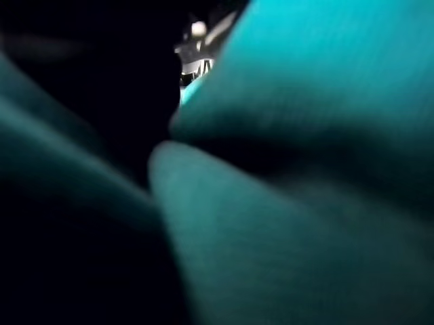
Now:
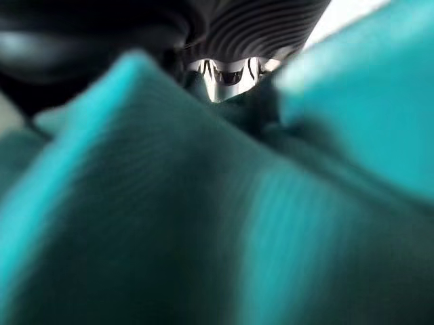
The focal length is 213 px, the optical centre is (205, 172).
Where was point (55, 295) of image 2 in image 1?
on the gripper
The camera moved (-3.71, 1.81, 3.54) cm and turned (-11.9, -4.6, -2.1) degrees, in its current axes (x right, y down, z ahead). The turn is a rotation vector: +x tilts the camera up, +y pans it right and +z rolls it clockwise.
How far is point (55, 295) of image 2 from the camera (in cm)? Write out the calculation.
Same point in image 1: it moves with the camera, so can't triangulate
Depth ≈ 4.5 cm
